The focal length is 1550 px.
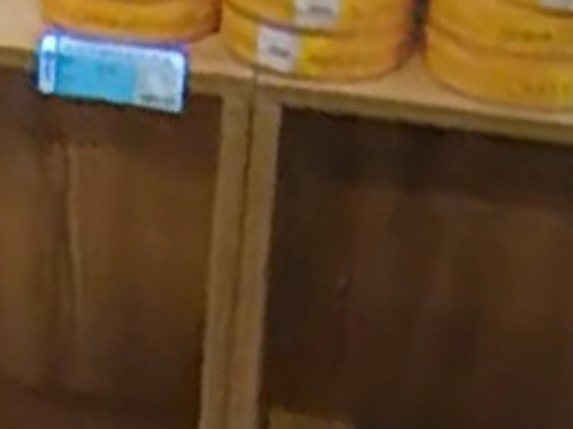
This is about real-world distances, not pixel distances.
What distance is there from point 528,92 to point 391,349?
27.6cm

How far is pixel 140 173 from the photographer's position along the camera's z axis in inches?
42.24

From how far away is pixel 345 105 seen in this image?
2.859 feet

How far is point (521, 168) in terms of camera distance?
2.999ft

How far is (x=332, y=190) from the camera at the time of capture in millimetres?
1021

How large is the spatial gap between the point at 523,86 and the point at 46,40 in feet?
0.876

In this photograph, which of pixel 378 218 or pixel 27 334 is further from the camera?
pixel 27 334

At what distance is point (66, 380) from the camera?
1183 millimetres

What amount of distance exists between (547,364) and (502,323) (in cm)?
4.0

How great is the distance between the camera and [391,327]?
1.059 meters

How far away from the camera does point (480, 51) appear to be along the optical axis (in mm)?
850

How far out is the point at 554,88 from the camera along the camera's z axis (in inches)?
33.29

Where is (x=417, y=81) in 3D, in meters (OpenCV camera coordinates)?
(0.073, -0.074, 0.864)

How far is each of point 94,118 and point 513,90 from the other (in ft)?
1.086

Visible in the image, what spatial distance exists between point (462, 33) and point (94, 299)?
1.340 ft

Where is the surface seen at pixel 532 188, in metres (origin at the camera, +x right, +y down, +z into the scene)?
(0.145, -0.015, 0.917)

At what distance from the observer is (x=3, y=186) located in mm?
1127

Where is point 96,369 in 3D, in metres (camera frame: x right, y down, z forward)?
(-0.143, 0.117, 1.168)

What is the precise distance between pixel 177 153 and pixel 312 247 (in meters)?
0.113
